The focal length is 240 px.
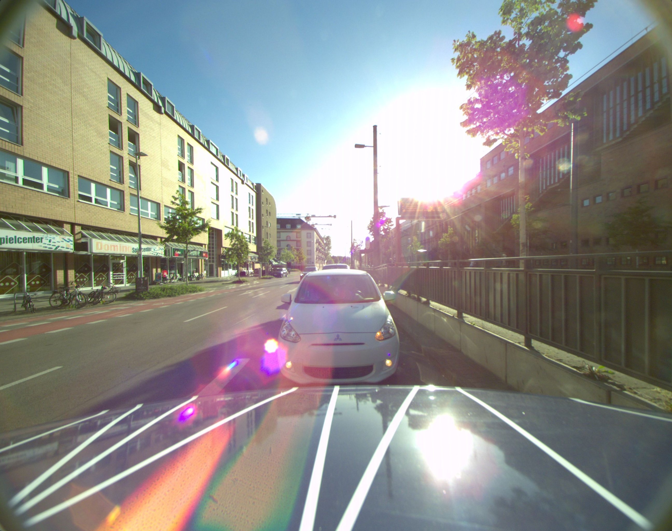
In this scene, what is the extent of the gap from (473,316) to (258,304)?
9.78 m

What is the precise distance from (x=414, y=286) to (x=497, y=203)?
46306 millimetres

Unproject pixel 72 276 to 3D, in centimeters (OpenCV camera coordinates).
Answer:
(-1798, 58, 1601)

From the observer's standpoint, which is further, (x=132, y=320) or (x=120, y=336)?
(x=132, y=320)

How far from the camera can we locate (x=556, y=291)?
211 cm

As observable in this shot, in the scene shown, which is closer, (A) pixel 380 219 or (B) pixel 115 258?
(A) pixel 380 219

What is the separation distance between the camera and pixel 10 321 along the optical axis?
886cm

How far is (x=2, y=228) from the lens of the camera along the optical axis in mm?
12225

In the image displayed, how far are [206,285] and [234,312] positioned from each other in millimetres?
17306

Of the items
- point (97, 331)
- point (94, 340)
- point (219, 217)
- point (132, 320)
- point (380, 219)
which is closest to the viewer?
point (94, 340)

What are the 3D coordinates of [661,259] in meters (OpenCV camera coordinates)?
(27.77, -0.72, 20.21)

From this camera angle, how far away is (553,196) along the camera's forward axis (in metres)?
32.8

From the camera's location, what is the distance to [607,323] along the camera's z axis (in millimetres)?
1717

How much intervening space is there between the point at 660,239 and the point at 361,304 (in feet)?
112

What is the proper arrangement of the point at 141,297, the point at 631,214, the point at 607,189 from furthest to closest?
the point at 607,189, the point at 631,214, the point at 141,297

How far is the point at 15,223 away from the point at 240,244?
1557cm

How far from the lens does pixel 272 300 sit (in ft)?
40.4

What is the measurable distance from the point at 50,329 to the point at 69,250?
11.3 metres

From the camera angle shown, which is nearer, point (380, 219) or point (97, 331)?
point (97, 331)

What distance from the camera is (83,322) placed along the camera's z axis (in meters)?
8.23

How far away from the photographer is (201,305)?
11.5 metres

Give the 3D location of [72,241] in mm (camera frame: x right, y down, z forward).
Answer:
(-16882, -1689, 15070)

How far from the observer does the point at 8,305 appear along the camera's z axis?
12.0 meters
